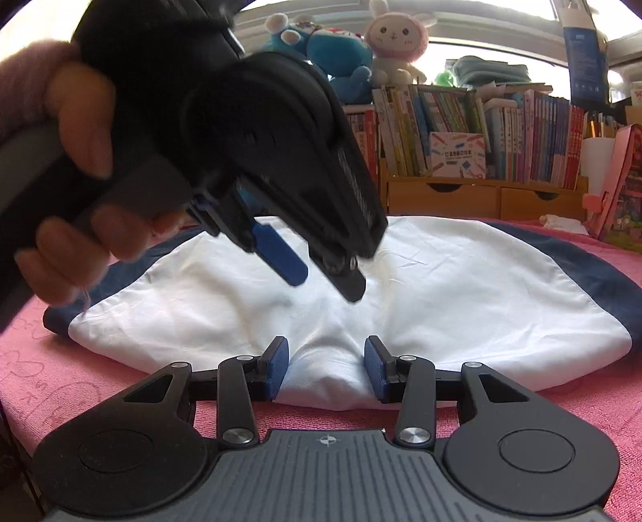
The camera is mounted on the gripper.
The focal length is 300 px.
How far apart, point to point, are point (324,22) and point (142,312) (millimeters)? Format: JSON
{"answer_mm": 822}

Tell me how far into the scene point (142,312) sits, measured from the camera. Use millimeters. Format: JSON
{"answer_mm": 169}

Compute the depth of point (459,328) in camera coordinates. Use millimeters. Format: JSON
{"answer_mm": 151}

Estimate the distance between the camera and point (308,335). Use millimeters. Format: JSON
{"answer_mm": 156}

how far away is point (310,31) from the camera in this shot
Use millimeters. Format: JSON
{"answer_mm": 506}

Point (324,22) is how far from the camera (millimeters)? Format: JSON
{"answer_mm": 590}

I need to know if point (297,40) is closer than 860mm to the camera. Format: JSON
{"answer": true}

